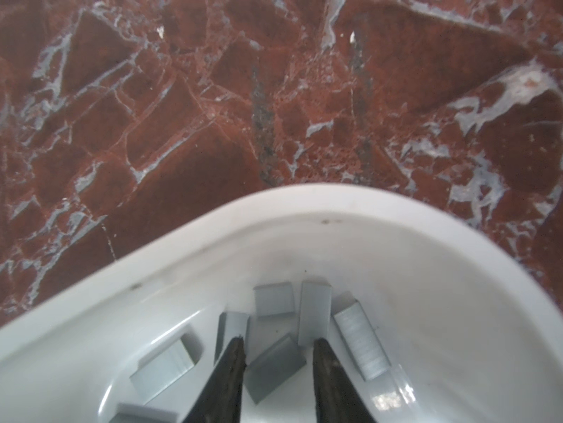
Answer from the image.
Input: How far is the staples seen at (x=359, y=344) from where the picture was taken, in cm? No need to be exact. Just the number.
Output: 10
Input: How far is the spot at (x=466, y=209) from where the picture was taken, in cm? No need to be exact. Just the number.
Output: 11
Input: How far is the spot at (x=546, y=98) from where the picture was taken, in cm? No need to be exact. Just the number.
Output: 12
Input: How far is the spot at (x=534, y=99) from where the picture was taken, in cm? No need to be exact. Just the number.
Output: 12
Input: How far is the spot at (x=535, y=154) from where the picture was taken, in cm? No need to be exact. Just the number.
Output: 12
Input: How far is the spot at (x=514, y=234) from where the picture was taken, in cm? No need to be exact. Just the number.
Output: 11
